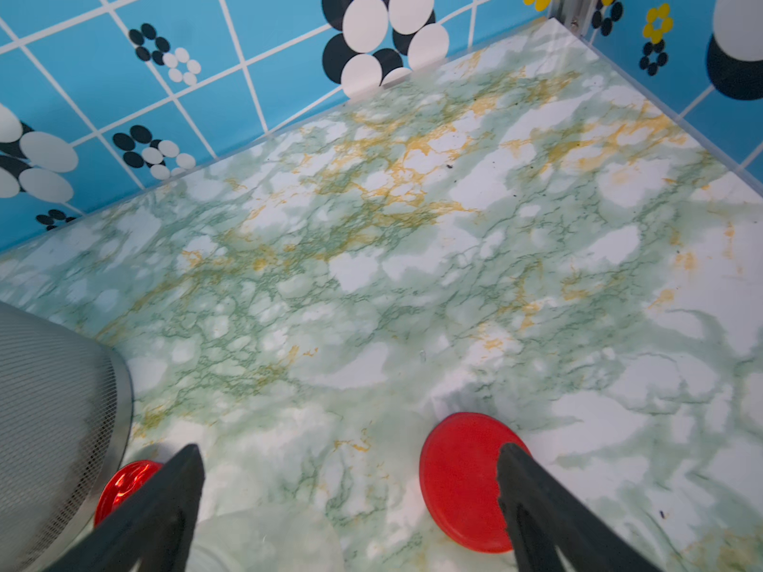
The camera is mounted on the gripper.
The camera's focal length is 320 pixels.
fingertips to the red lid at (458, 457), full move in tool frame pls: 7.4 centimeters right, 9.8 centimeters down, 7.3 centimeters forward
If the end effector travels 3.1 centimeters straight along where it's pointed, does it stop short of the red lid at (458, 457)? yes
